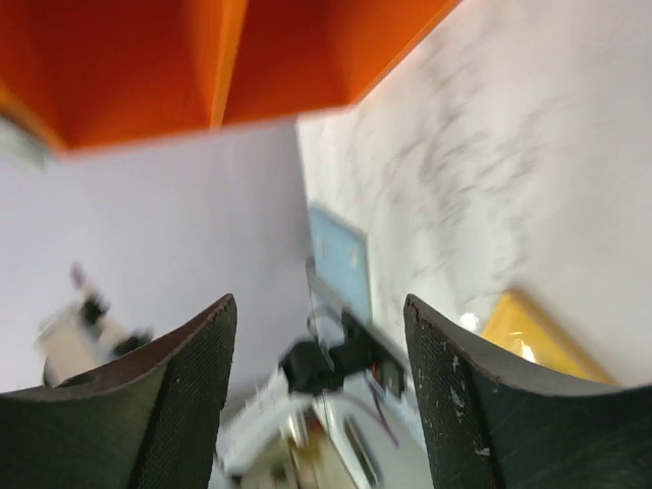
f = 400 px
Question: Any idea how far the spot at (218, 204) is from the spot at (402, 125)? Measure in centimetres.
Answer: about 48.4 cm

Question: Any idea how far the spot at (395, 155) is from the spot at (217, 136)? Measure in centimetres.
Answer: about 43.3 cm

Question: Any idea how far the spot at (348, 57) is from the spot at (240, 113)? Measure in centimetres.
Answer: about 14.6 cm

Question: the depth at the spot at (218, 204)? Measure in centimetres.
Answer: about 81.0 cm

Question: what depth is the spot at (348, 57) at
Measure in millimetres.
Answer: about 475 mm

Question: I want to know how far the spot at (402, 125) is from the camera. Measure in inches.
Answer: about 17.0 in

